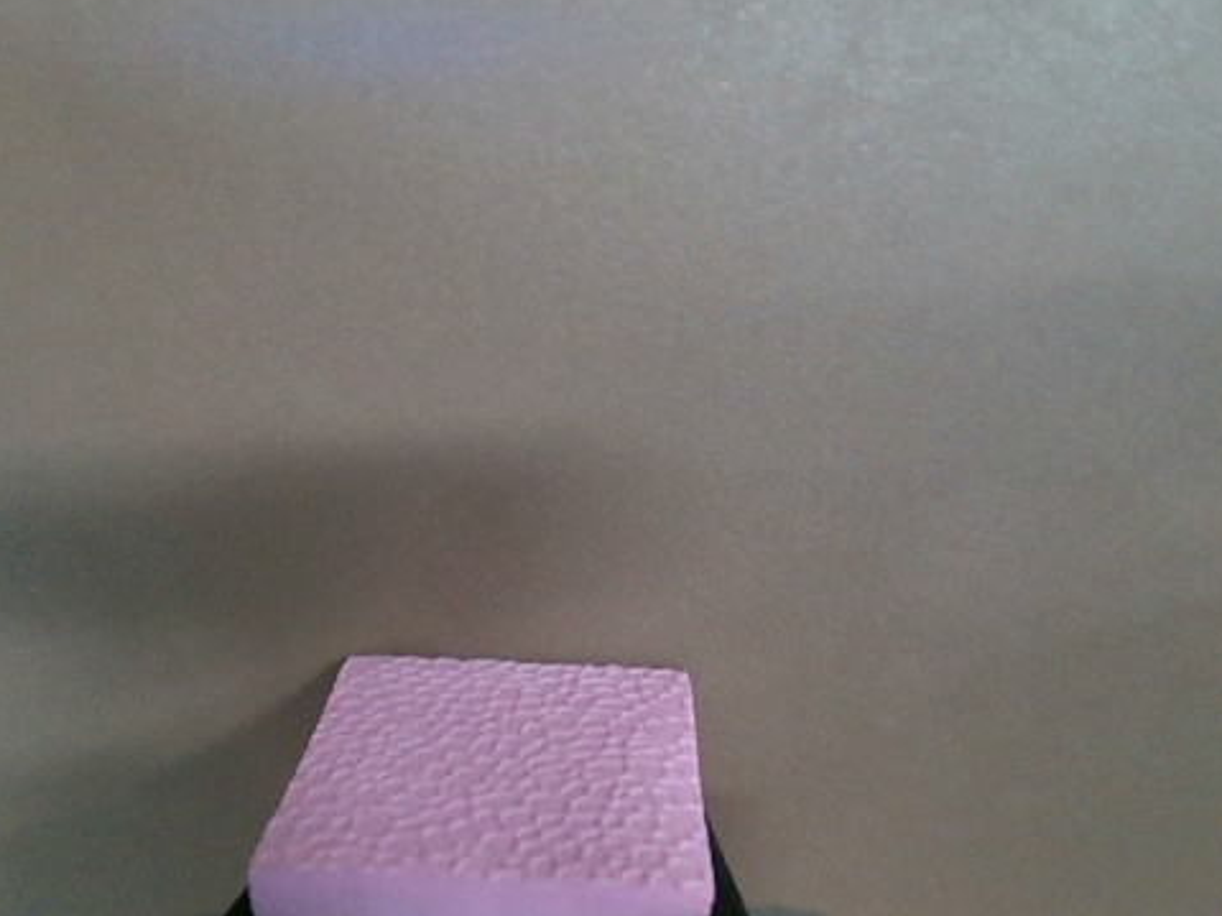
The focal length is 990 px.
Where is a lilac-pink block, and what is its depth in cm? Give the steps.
Position in the image: (485, 879)
Edges: (251, 880), (713, 880)
Apparent span = 713 − 251 = 462 px
True span ≈ 5.5 cm
Depth = focal length × true span / apparent span = 990 × 5.5 / 462 = 11.8 cm
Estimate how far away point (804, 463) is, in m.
0.17
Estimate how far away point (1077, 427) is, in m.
0.16
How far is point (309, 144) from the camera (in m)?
0.15
